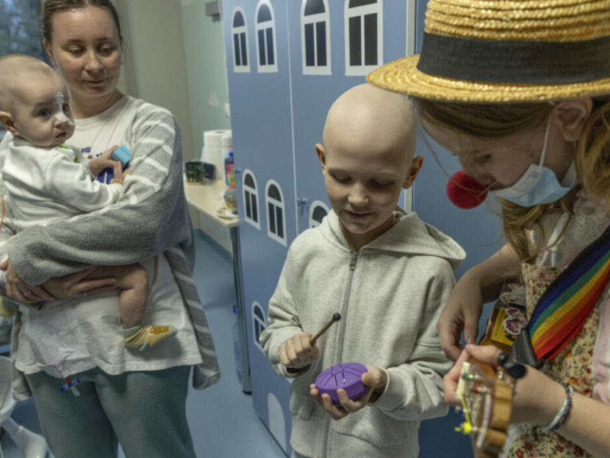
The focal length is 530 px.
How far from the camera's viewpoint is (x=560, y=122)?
0.64 meters

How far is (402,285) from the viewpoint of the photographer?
1012 mm

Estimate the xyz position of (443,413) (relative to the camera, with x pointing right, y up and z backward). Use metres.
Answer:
(0.26, -0.35, -1.01)

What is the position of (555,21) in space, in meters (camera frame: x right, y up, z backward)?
(0.27, 0.22, -0.58)

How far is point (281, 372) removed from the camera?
1.06 m

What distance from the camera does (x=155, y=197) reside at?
1193mm

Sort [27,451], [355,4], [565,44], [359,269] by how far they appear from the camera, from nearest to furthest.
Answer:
[565,44]
[359,269]
[355,4]
[27,451]

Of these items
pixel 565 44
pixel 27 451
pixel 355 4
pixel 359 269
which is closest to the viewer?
pixel 565 44

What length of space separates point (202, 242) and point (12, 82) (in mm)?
3658

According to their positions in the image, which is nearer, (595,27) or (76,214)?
(595,27)

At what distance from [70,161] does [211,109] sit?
3.07 metres

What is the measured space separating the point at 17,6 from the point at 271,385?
4046 millimetres

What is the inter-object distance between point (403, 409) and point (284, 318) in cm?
31

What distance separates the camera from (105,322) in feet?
4.07

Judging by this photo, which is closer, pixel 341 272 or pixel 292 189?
pixel 341 272

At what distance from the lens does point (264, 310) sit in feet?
6.89

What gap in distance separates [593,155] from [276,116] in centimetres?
124

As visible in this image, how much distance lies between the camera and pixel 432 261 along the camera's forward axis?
101cm

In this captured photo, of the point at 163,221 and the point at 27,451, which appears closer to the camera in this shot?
the point at 163,221

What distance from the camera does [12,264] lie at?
1.13 metres

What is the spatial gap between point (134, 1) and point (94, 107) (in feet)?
11.0

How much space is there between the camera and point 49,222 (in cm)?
121

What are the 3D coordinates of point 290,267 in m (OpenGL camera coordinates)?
(-0.03, -0.08, -1.13)
